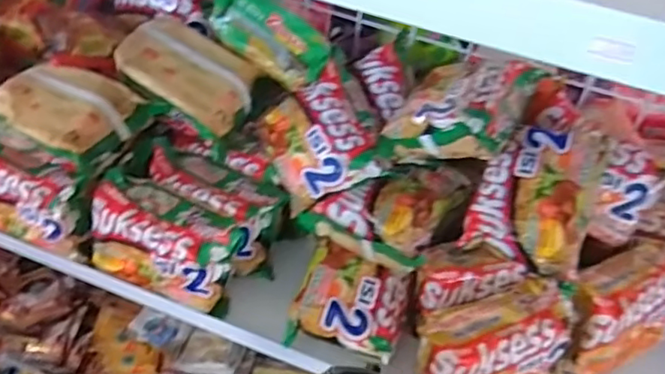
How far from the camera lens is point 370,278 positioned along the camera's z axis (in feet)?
1.87

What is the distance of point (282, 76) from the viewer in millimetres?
618

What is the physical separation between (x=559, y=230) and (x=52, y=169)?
0.47 m

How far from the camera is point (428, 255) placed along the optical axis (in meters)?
0.55

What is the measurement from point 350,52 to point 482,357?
13.93 inches

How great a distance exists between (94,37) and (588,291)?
0.54 metres

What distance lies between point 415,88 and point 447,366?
0.28m

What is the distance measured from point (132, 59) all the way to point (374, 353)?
37.2 centimetres

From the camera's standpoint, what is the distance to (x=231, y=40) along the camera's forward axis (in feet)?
2.06

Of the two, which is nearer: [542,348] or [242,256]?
[542,348]

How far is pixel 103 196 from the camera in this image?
1.843 feet

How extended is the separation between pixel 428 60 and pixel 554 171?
0.21 m

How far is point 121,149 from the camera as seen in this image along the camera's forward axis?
597 millimetres

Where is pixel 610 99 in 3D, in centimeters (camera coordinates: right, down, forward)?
(35.0, -11.0, 75.7)

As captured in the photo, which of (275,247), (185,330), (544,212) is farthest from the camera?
(185,330)

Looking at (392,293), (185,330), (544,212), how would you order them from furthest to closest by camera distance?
(185,330) > (392,293) > (544,212)

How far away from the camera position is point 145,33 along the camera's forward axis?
0.62m

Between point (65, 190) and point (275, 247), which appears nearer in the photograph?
point (65, 190)

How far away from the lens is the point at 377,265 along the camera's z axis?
1.897 ft

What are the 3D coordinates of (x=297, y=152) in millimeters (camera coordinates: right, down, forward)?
(-34, -34, 589)

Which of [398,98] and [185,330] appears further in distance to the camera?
[185,330]

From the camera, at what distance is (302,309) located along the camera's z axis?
54.9 cm

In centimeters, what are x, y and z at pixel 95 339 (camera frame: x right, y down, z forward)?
(-37.2, 23.8, 94.3)
